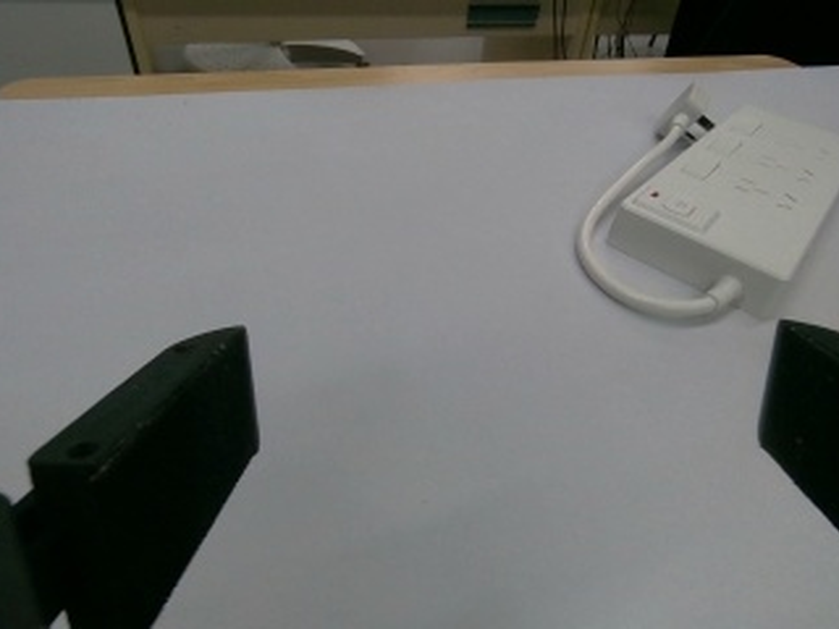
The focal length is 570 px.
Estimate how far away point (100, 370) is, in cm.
20.8
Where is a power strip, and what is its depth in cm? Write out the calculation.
Location: (724, 216)
Endpoints: (673, 163), (814, 233)
Span in the image = sqrt((814 - 673)^2 + (233 - 163)^2) = 157 px
Physical span ≈ 8.2 cm
Depth = focal length * physical span / span in the image = 570 * 8.2 / 157 = 29.8 cm
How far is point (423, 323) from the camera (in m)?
0.244
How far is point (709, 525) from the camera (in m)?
0.186
